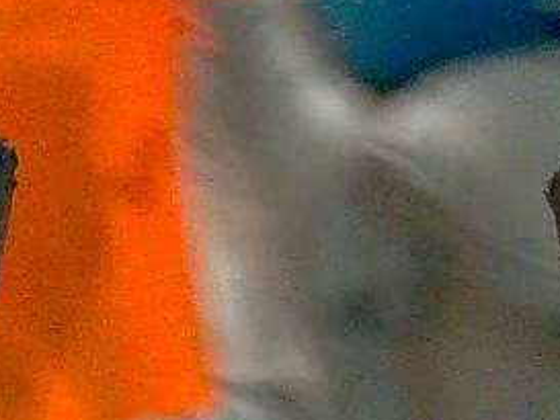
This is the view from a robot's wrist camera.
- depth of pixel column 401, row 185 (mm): 539
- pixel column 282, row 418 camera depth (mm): 961
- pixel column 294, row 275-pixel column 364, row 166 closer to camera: pixel column 364, row 166
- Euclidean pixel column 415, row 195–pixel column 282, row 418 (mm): 513
